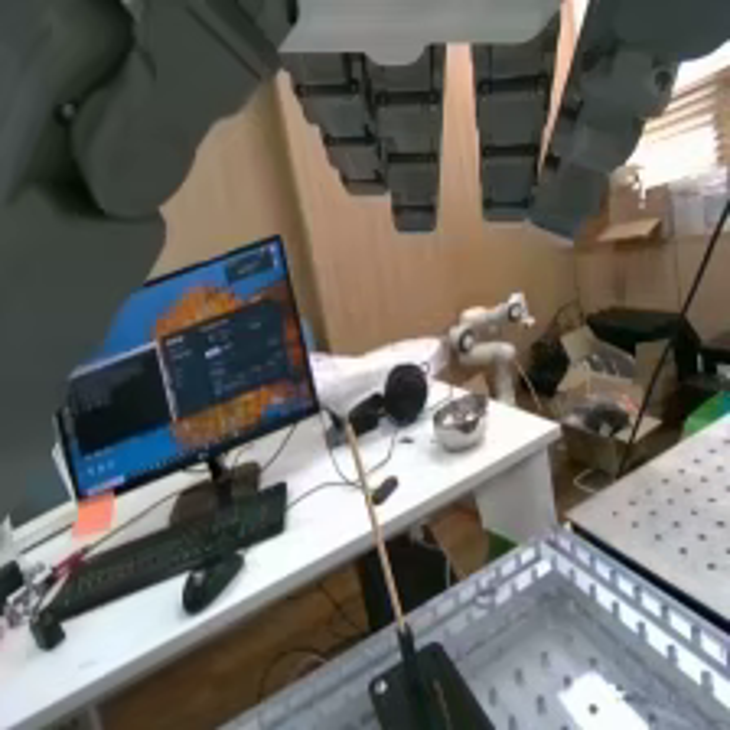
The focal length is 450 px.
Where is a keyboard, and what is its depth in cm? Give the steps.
Position in the image: (128, 568)
Opposite edges: (56, 597), (284, 507)
Size in the image = √((284 − 56)² + (597 − 507)²) = 245 px
Real size ≈ 43.6 cm
Distance from the camera = focal length × real size / size in the image = 450 × 43.6 / 245 = 80.1 cm
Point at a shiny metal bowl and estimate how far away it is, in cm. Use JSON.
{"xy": [461, 425], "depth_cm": 86.9}
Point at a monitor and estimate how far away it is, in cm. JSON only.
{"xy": [203, 360], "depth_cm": 100.7}
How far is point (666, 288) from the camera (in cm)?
272.2
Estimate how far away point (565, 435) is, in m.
2.325
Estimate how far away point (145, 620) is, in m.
0.702
